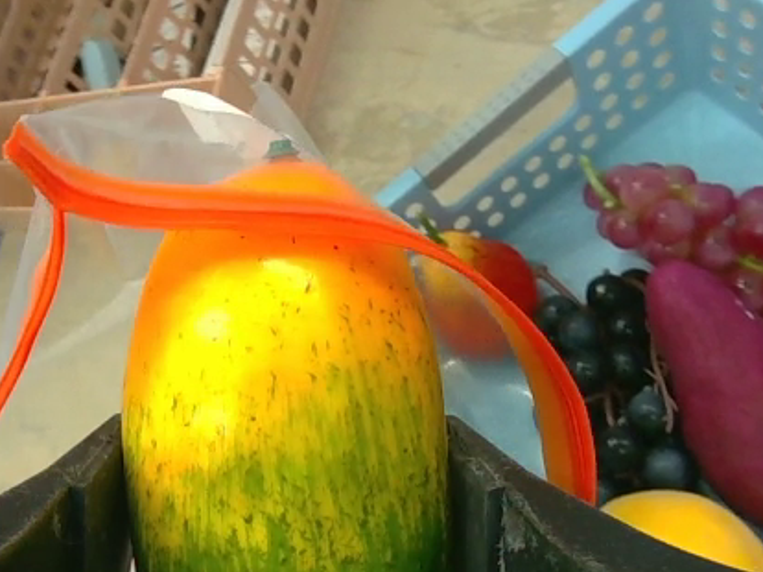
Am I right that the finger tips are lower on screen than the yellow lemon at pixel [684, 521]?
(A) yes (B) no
(B) no
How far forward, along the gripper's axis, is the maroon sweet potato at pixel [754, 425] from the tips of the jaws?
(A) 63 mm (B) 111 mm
(A) 63 mm
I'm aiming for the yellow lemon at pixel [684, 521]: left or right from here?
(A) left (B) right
(B) right
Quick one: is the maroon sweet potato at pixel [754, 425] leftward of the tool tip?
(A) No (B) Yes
(A) No
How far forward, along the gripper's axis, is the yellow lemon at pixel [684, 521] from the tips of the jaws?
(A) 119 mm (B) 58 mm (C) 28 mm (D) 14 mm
(C) 28 mm
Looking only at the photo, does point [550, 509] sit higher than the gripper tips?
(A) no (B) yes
(A) no
